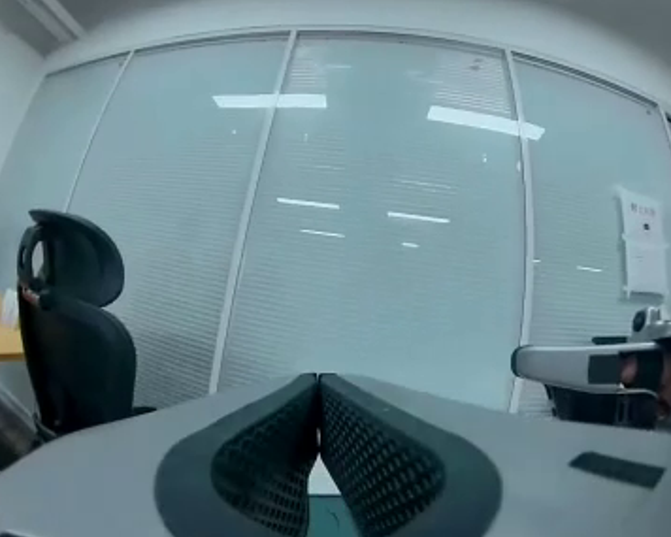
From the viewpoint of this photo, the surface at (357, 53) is 122.0 centimetres away.
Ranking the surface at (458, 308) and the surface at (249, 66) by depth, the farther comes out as the surface at (249, 66).
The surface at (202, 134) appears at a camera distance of 120.7 centimetres.
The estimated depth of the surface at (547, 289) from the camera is 105.7 centimetres.
